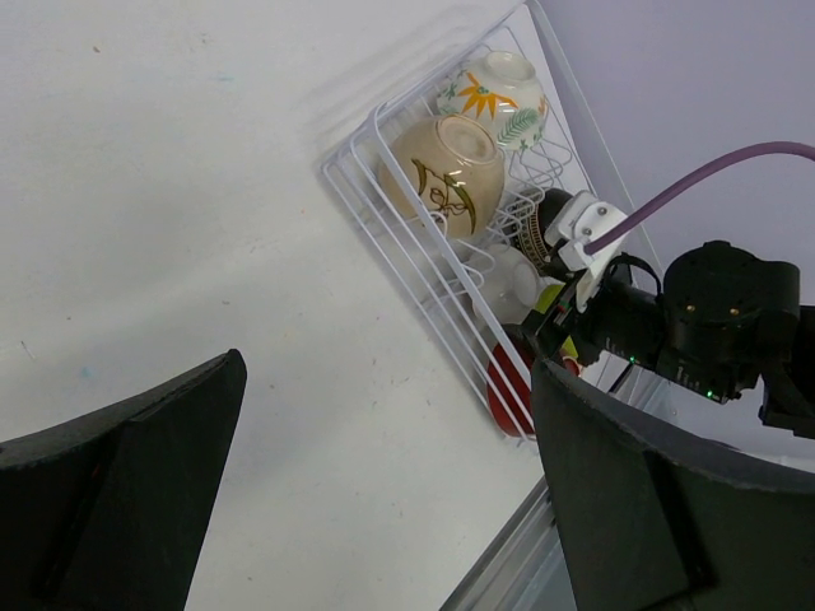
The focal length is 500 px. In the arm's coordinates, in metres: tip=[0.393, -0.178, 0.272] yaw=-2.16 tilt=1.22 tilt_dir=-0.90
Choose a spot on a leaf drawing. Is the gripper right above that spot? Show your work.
Leaf drawing: at (522, 120)
Going straight down, the gripper lands at: (156, 394)
Error right in the image ≈ 0.275 m
Error up in the image ≈ 0.276 m
Image right, in the arm's axes = (cos(yaw), sin(yaw)) = (cos(-2.16), sin(-2.16)) = (-0.556, -0.831)
Image up, in the arm's axes = (-sin(yaw), cos(yaw)) = (0.831, -0.556)
Move = error right × image right + error up × image up = 0.275 × (-0.556, -0.831) + 0.276 × (0.831, -0.556) = (0.076, -0.382) m
Goal = tip + move = (0.393, -0.178) + (0.076, -0.382) = (0.469, -0.560) m
Length of the move = √(0.076² + (-0.382)²) = 0.389 m
Lined up (within 0.02 m)? 0.389 ≥ 0.02, so no
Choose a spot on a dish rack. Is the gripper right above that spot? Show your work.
Dish rack: at (428, 261)
Going straight down, the gripper lands at: (156, 394)
Error right in the image ≈ 0.249 m
Error up in the image ≈ 0.150 m
Image right, in the arm's axes = (cos(yaw), sin(yaw)) = (cos(-2.16), sin(-2.16)) = (-0.556, -0.831)
Image up, in the arm's axes = (-sin(yaw), cos(yaw)) = (0.831, -0.556)
Move = error right × image right + error up × image up = 0.249 × (-0.556, -0.831) + 0.150 × (0.831, -0.556) = (-0.014, -0.290) m
Goal = tip + move = (0.393, -0.178) + (-0.014, -0.290) = (0.379, -0.468) m
Length of the move = √((-0.014)² + (-0.290)²) = 0.290 m
Lined up (within 0.02 m)? 0.290 ≥ 0.02, so no
